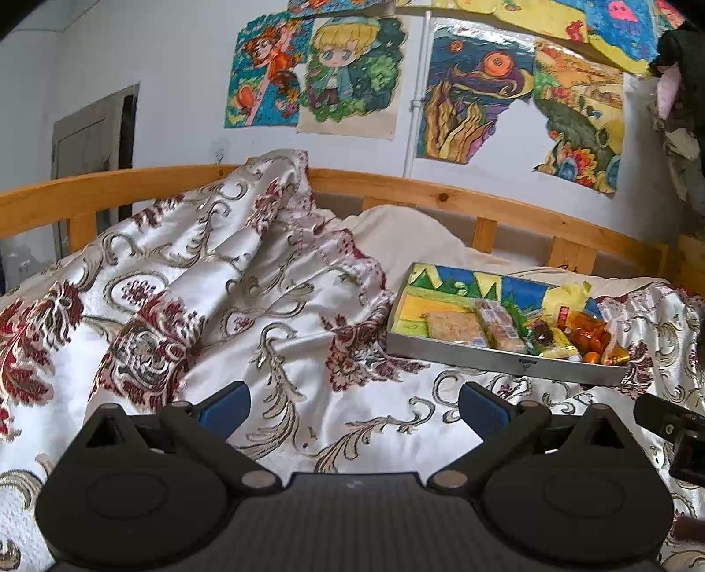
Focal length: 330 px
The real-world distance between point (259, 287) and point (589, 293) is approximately 62.6 cm.
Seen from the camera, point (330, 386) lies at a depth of 32.8 cm.
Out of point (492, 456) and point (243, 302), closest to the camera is point (492, 456).
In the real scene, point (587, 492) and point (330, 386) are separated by 29.8 cm, point to point.
